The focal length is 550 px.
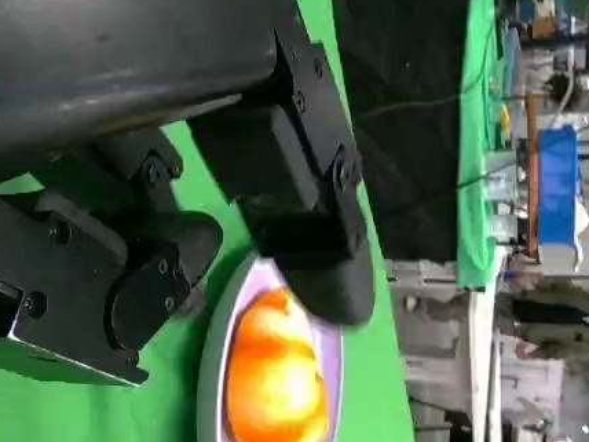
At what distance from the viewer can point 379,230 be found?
1152mm

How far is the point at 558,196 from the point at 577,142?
112 mm

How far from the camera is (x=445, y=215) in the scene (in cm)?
108.5

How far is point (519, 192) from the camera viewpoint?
3.578ft

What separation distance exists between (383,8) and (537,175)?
47.3 centimetres

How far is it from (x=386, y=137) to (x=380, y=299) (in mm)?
452

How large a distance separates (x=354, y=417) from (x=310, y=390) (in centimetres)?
26.4

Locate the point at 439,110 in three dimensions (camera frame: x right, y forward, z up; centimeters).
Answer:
(25.6, 96.3, 19.5)

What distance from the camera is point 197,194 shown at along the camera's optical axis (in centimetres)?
28.7

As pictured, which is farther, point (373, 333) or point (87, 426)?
point (373, 333)

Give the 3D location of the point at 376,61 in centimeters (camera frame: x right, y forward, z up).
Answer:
(14.1, 94.3, 27.7)

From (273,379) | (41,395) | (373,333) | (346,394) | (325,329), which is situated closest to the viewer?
(41,395)

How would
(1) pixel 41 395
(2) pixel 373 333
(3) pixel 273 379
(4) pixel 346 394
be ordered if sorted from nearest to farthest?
(1) pixel 41 395
(3) pixel 273 379
(4) pixel 346 394
(2) pixel 373 333

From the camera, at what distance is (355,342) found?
0.553m

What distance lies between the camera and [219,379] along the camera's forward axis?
265mm

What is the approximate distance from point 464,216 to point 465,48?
331 millimetres

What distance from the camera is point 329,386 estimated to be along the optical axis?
42.3cm

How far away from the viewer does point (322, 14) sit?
19.09 inches

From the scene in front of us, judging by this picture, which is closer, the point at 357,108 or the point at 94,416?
the point at 94,416

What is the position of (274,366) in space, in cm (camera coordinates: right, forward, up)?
(-1.1, 29.3, -7.9)

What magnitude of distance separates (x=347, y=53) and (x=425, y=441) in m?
3.499

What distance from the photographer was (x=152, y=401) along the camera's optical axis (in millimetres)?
250

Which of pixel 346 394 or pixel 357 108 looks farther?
pixel 357 108
